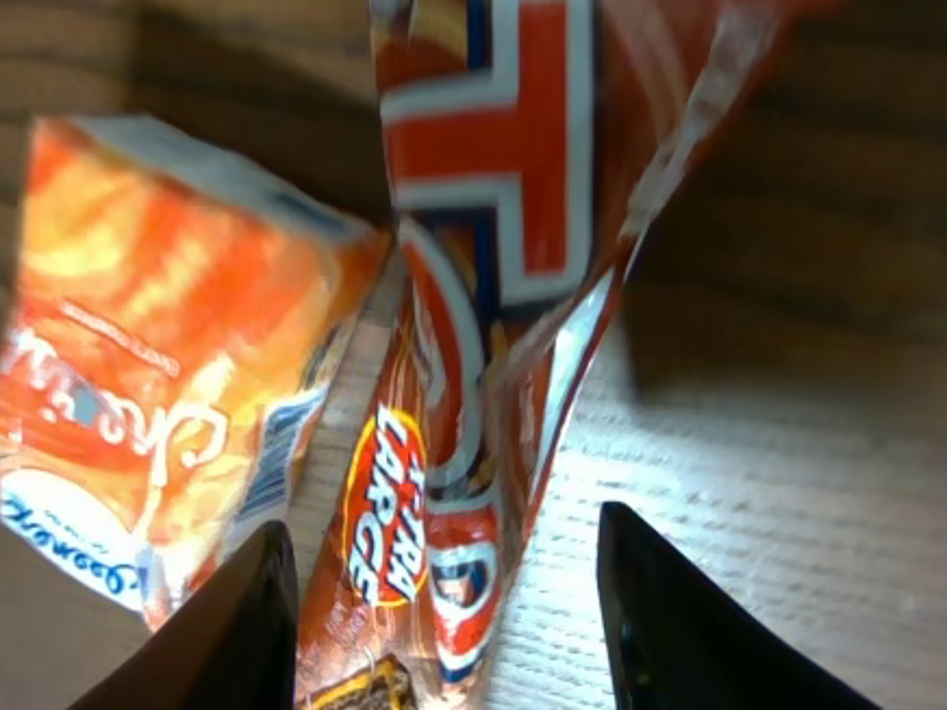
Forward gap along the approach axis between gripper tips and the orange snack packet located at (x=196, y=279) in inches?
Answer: 0.6 inches
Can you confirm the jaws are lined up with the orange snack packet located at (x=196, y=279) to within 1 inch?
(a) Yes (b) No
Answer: b
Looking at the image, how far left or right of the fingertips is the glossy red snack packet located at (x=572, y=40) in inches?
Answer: Right by 0.5 inches
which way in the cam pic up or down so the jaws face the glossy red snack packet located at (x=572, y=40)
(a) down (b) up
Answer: b
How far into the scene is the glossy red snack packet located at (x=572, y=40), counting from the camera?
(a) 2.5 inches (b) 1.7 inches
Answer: a
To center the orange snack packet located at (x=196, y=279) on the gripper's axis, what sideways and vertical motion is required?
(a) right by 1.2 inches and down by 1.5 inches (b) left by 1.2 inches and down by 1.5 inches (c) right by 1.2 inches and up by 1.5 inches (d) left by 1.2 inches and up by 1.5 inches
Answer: d
